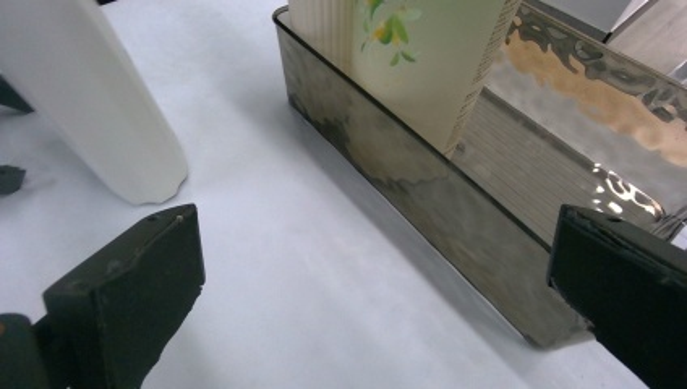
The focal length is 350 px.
Question: Now find how far the surface at (295, 243) is from the surface at (149, 81). (in m)
Answer: It's about 0.209 metres.

Question: Given the surface at (334, 232) and the surface at (350, 20), return the one closer to the camera.
Answer: The closer one is the surface at (350, 20).

Question: Is the distance from the camera to the surface at (149, 81) smaller than the distance from the camera to the surface at (25, 190)? Write 1 for yes and 0 for no.
Answer: 0

Question: Find the distance between the surface at (334, 232) and the surface at (350, 20). (in m)
Answer: About 0.127 metres.

Question: Which is further into the scene, the surface at (472, 99) or the surface at (295, 243)?
Answer: That would be the surface at (295, 243).

Question: Could you work out the distance between the surface at (25, 190) and the surface at (472, 99), in m?
Answer: Around 0.306 metres.

Question: i need the depth for the surface at (81, 222)
(in m)
Answer: Roughly 0.235 metres from the viewpoint.

